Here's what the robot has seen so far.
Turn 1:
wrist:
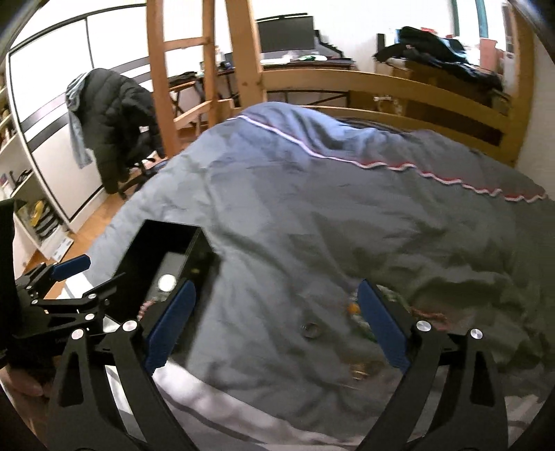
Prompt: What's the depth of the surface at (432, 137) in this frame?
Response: 43.1 centimeters

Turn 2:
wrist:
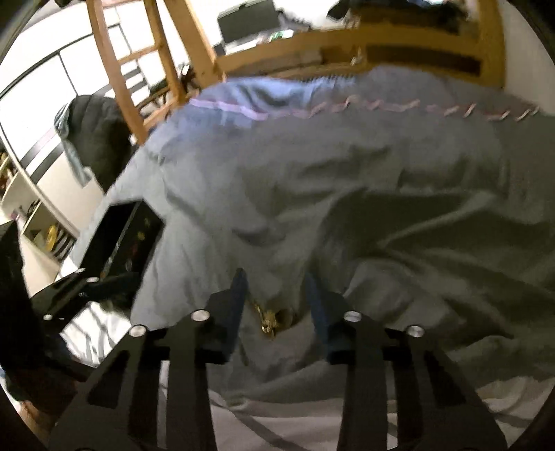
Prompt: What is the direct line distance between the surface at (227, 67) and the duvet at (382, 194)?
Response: 76.3 centimeters

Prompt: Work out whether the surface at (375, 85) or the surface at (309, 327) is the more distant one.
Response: The surface at (375, 85)

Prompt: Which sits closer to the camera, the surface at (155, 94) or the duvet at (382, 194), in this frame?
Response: The duvet at (382, 194)

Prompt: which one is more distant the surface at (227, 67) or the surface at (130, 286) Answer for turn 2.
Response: The surface at (227, 67)

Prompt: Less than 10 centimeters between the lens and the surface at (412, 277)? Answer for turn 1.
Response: No

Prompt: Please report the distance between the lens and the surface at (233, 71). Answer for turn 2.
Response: 68.8 centimeters

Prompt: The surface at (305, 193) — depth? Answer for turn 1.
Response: 40.4 centimeters

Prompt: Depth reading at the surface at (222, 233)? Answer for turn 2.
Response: 28.1 centimeters

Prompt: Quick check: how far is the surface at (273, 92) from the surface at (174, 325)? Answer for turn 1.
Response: 206.2 centimeters

